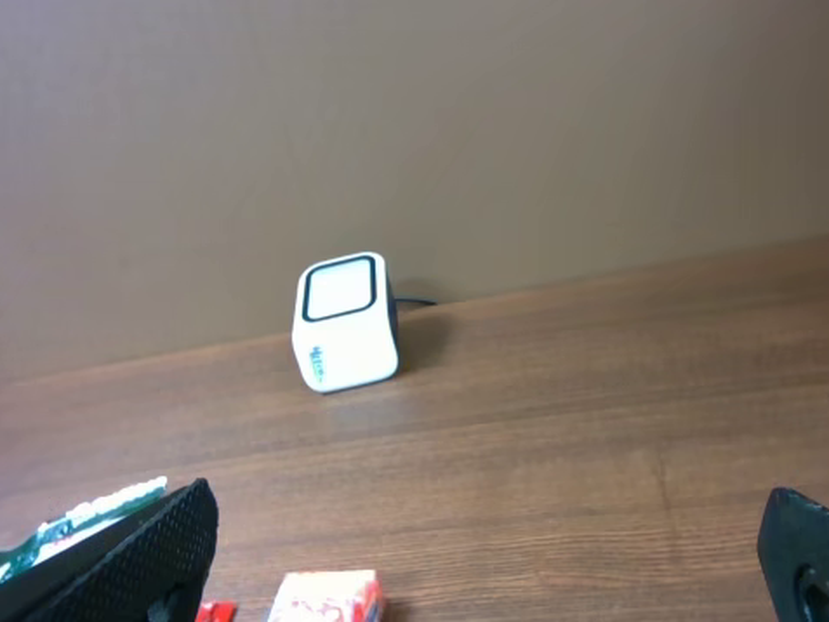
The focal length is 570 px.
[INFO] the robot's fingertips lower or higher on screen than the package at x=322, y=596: Higher.
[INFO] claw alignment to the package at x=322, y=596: 0.08 m to the left, then 0.16 m down.
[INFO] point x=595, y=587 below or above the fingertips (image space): Below.
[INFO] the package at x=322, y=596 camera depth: 0.26 m.
